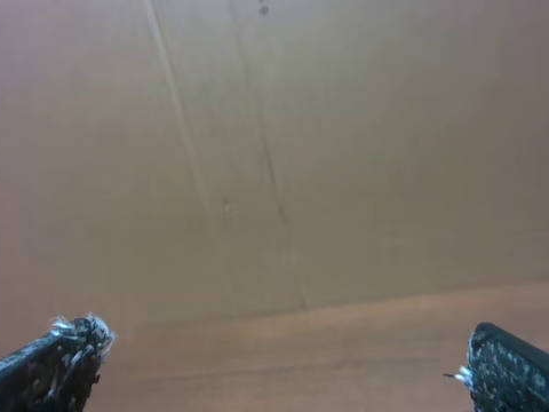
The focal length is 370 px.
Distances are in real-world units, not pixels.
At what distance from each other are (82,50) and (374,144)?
541mm

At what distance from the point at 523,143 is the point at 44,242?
92.0cm

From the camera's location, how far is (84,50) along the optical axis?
2.206ft

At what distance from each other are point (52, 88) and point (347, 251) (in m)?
0.62

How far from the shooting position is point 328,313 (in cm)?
66.5

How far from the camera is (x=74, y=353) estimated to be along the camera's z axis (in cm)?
8.2

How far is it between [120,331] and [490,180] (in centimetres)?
78.0

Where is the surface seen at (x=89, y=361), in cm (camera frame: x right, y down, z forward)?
(-4.3, 3.6, 8.7)

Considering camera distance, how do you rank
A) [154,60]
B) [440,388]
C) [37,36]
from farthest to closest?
[37,36] > [154,60] > [440,388]

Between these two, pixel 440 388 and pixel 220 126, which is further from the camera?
pixel 220 126

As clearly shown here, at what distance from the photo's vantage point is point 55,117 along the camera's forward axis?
2.370 feet

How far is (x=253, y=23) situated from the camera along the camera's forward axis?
1.939 feet

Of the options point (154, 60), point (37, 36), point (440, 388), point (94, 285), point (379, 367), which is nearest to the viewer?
point (440, 388)

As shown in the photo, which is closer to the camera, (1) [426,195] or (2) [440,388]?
(2) [440,388]

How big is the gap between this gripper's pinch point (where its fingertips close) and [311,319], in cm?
59.3

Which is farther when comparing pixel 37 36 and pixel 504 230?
pixel 37 36

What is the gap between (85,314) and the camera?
2.711 ft

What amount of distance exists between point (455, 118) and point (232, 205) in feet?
1.30

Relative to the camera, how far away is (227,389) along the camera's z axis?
541mm

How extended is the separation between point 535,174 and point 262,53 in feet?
1.53

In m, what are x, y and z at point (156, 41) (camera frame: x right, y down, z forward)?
(-0.201, -0.280, 0.637)

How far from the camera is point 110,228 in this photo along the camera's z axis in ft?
2.48

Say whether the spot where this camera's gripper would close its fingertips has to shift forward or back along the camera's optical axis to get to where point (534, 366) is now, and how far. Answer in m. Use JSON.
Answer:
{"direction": "back", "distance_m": 0.026}

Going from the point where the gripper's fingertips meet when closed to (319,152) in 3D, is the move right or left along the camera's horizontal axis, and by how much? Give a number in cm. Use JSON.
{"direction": "right", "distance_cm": 7.2}

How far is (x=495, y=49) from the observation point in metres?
0.52

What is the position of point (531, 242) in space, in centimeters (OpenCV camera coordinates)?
(41.0, 5.8, 57.1)

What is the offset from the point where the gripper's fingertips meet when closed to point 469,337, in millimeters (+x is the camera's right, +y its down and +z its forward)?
(267, 148, 406)
